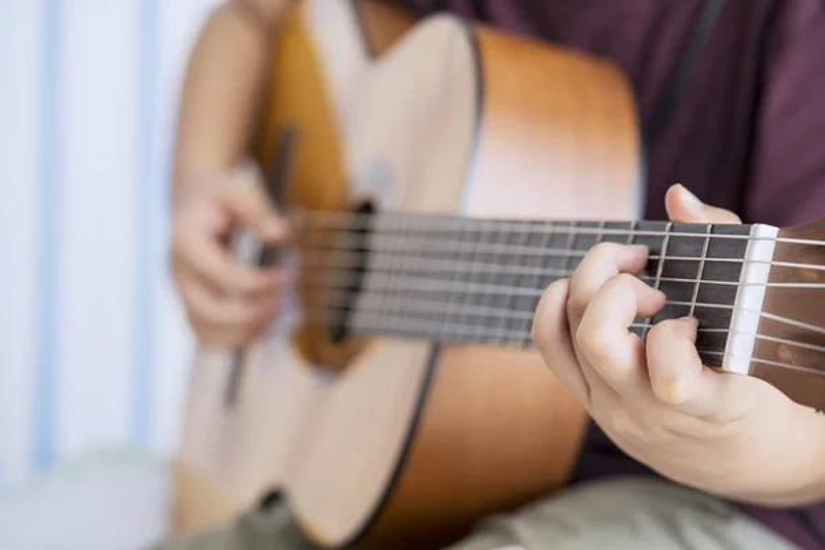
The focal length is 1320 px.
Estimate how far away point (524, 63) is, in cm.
97.5
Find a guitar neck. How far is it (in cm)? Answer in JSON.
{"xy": [516, 275], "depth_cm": 80.6}
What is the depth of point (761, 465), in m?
0.738
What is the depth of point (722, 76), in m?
0.904
